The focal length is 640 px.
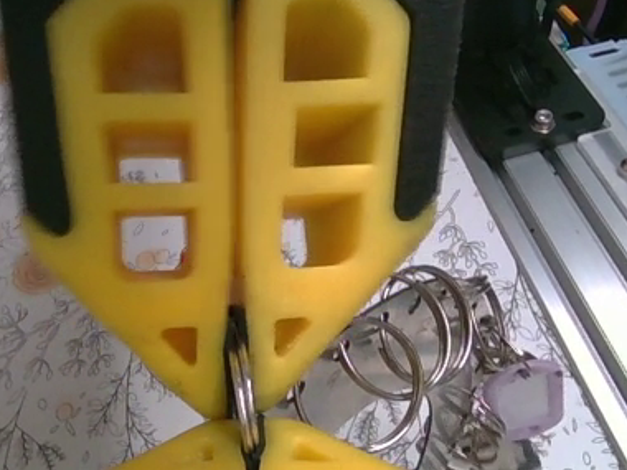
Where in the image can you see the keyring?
(246, 413)

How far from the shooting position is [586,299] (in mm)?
323

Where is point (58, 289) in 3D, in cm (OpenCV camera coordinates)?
(-14.8, 3.2, 36.0)

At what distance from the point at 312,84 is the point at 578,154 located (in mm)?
332

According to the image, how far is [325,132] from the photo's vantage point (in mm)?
86

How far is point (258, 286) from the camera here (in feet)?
0.272

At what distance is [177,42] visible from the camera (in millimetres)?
77

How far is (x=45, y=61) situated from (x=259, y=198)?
30 mm

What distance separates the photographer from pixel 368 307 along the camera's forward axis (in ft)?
1.059

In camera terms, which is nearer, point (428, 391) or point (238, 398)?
point (238, 398)

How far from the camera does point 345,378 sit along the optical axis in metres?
0.306

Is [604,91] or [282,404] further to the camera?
[604,91]

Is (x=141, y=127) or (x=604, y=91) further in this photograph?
(x=604, y=91)

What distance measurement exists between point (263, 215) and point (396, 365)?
225 millimetres

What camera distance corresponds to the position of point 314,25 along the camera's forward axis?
0.262 feet

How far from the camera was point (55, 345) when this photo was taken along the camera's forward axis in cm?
33.9

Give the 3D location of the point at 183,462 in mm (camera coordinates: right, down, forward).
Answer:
(-16, 27, 77)
